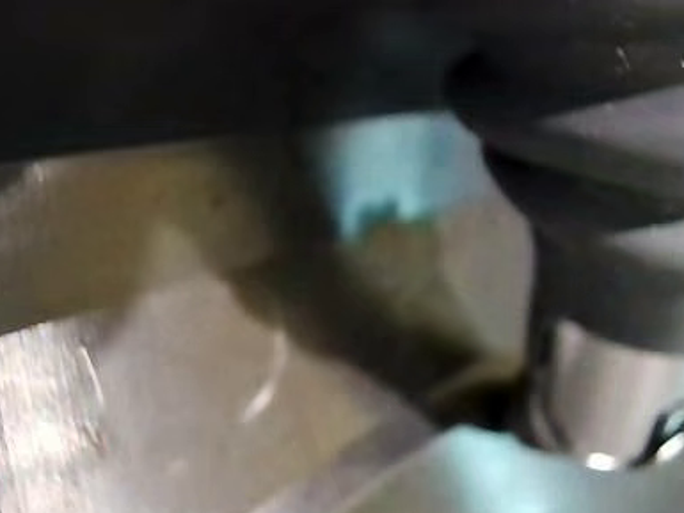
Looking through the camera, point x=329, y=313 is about 4.0 in away.
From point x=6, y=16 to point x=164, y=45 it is 0.9 in.
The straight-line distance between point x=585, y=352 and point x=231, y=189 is 2.5 in.
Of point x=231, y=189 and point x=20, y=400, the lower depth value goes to point x=20, y=400.
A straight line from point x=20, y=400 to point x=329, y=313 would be 2.1 in long.
